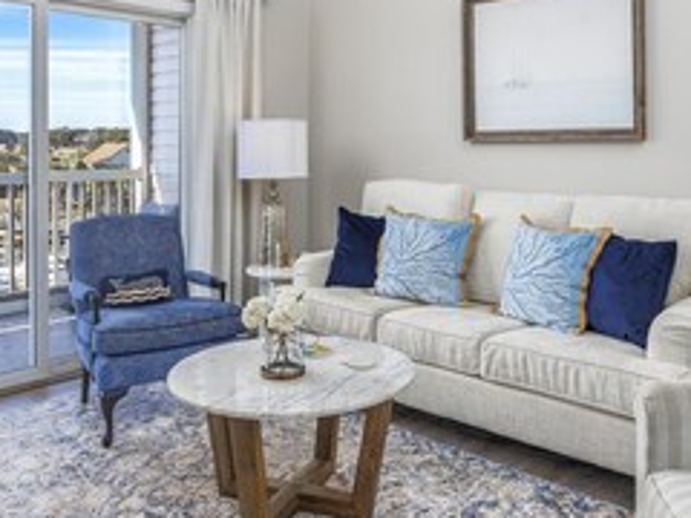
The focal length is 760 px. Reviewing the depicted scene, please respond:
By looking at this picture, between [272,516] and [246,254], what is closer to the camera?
[272,516]

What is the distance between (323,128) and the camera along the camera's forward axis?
494 cm

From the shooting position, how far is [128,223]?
3740 millimetres

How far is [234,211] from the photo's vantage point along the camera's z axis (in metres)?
4.63

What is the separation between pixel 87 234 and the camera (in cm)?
358

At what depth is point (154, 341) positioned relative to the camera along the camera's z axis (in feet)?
10.8

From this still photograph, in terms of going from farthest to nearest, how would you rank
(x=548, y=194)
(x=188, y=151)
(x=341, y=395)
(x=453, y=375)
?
(x=188, y=151), (x=548, y=194), (x=453, y=375), (x=341, y=395)

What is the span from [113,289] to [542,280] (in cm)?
192

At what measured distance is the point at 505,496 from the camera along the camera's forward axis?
271 centimetres

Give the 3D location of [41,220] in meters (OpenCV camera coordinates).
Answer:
(-1.53, -0.23, 3.97)

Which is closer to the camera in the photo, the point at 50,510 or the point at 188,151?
the point at 50,510

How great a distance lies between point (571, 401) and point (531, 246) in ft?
2.44

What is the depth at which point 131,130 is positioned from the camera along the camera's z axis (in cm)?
446

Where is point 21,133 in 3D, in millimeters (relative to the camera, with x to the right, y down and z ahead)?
(-1650, -670, 3948)

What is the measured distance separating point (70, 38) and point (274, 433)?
2349 millimetres

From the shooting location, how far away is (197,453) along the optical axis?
313 centimetres

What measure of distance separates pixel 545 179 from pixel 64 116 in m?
2.57

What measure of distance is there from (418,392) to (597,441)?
0.81 m

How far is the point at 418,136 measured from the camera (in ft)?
14.3

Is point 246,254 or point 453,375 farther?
point 246,254

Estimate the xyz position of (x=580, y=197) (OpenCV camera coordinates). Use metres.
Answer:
(1.12, -0.31, 3.51)

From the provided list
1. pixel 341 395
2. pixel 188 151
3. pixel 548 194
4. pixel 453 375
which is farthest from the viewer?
pixel 188 151

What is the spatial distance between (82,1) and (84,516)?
8.59 feet
